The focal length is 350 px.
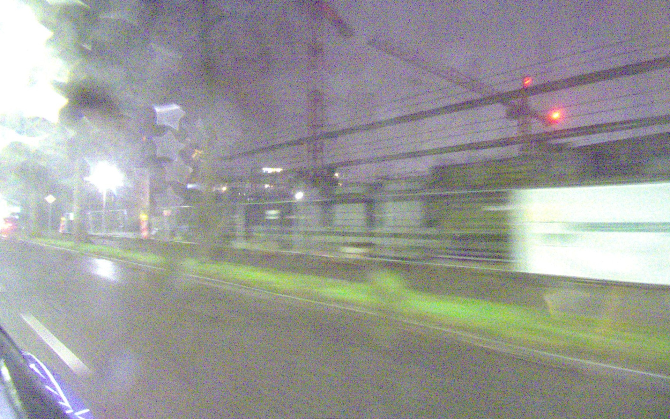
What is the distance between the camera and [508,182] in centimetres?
1651

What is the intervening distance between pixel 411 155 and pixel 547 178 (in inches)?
250

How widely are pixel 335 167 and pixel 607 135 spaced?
44.6 feet

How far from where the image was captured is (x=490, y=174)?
17.1 meters

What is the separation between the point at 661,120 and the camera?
12.5 m

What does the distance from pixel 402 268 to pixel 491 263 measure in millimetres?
4384

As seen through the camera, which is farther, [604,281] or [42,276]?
[42,276]

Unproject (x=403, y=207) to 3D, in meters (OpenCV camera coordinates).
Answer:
(4.28, -0.06, 20.23)

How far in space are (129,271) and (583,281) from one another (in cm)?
1182

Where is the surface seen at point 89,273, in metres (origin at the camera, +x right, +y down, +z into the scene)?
(-7.01, 1.85, 10.14)

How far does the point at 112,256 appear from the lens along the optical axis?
13939 mm

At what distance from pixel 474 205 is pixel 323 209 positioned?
10.7 meters

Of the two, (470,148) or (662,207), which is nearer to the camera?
(662,207)

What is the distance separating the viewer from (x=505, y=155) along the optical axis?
54.3 feet

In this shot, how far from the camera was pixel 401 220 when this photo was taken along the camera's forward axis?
20266 millimetres

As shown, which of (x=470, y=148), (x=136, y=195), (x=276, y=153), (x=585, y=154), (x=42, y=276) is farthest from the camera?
(x=136, y=195)

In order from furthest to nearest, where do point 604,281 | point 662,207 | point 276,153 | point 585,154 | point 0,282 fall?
point 276,153 → point 585,154 → point 0,282 → point 604,281 → point 662,207

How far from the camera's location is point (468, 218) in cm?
1772

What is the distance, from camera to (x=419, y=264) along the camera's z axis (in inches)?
424

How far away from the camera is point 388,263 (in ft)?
31.7

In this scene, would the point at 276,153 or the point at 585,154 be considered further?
the point at 276,153

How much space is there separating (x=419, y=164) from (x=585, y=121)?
7.48m

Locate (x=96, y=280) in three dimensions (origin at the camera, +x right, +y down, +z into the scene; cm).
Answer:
(-602, 182, 896)
